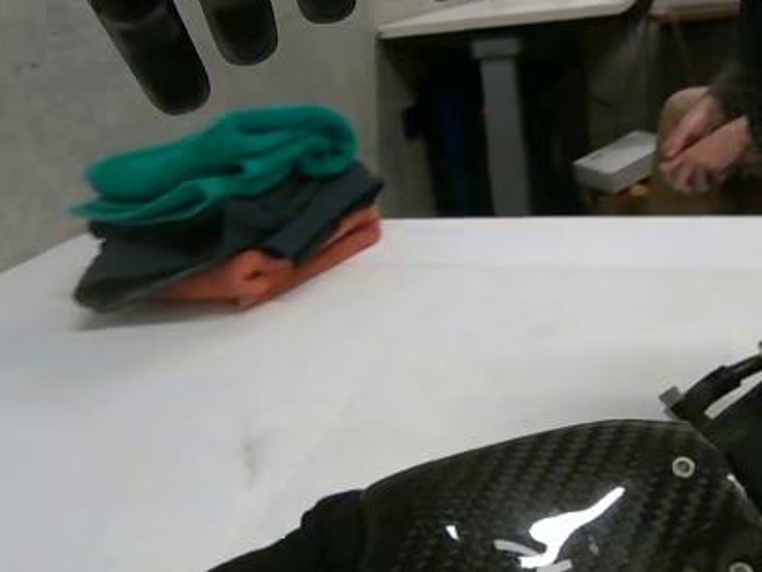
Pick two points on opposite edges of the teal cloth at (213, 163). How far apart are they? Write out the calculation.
True size ~ 23.7 cm
Opposite edges: (95, 198), (349, 125)
Size in pixels = sqrt((349 - 95)**2 + (198 - 125)**2) = 264 px
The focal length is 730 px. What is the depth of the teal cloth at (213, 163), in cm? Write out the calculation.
Distance from the camera = focal length * true size / size in pixels = 730 * 23.7 / 264 = 65.5 cm
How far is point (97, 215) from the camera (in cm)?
64.4
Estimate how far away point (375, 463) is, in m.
0.408
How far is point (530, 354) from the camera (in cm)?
49.4
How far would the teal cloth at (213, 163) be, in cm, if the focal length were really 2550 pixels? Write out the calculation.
Distance from the camera = focal length * true size / size in pixels = 2550 * 23.7 / 264 = 228.9 cm
